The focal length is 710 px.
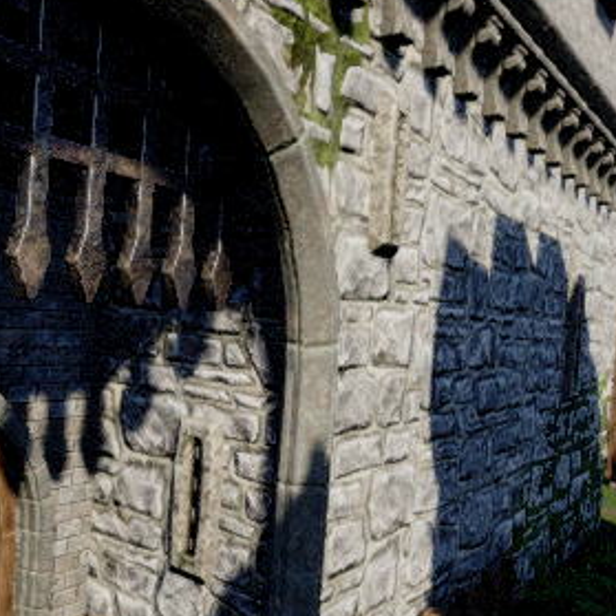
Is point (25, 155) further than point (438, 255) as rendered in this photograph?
No

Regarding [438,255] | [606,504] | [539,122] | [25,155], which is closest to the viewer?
[25,155]

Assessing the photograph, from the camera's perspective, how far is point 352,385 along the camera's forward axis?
6843 mm

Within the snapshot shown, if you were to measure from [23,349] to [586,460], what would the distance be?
1346 cm

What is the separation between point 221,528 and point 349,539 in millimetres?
1294

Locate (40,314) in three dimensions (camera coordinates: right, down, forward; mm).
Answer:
(-2648, 70, 6622)

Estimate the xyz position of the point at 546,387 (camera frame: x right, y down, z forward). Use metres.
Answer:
(3.93, 1.39, 13.21)

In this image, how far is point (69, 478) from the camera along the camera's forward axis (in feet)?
23.2

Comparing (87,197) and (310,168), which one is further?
(310,168)

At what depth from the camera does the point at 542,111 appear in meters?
11.2

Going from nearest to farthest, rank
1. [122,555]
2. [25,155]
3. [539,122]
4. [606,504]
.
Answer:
[25,155] < [122,555] < [539,122] < [606,504]

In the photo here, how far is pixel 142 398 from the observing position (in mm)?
7071

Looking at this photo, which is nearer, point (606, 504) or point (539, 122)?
point (539, 122)

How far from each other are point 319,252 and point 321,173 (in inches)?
31.2

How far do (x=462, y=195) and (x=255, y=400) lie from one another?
4176 millimetres

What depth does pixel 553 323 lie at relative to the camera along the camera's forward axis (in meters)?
13.3

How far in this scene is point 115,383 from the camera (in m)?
7.27

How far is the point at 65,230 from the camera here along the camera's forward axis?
6839 millimetres

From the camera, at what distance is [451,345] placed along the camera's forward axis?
912cm

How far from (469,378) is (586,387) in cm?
721

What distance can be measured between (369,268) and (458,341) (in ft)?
8.97

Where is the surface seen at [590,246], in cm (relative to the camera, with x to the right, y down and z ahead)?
(537, -119, 1542)

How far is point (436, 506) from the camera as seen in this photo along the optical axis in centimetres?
903
